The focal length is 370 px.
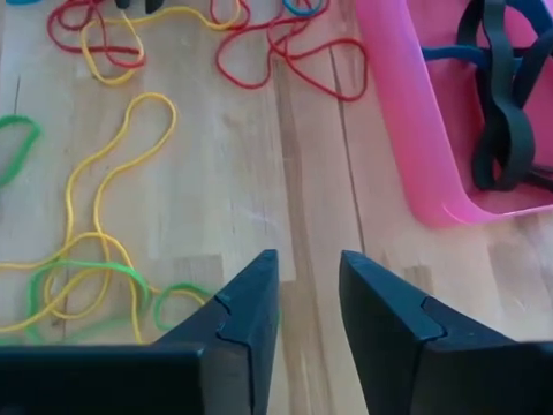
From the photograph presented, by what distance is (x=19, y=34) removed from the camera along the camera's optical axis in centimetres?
24.9

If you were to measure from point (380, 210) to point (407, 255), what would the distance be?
33 mm

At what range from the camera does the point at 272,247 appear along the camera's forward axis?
0.761ft

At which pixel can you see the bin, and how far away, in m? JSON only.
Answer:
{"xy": [409, 138], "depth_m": 0.231}

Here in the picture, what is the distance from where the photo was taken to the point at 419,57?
0.205 m

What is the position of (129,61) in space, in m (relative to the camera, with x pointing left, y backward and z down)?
(0.099, -0.252, -0.098)

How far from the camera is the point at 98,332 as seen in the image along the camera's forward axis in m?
0.209

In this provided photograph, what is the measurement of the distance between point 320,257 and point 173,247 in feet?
0.295

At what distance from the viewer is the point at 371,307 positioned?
0.266ft

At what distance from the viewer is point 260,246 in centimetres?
23.1

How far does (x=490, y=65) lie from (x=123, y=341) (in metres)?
0.291

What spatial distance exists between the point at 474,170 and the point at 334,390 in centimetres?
17.0

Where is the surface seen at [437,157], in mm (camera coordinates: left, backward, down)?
(-88, -203, -27)

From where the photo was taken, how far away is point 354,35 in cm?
27.8

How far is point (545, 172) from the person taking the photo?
25.9 cm

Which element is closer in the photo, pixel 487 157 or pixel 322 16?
pixel 487 157

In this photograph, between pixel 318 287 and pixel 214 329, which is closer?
pixel 214 329

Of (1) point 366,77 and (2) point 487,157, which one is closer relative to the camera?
(2) point 487,157
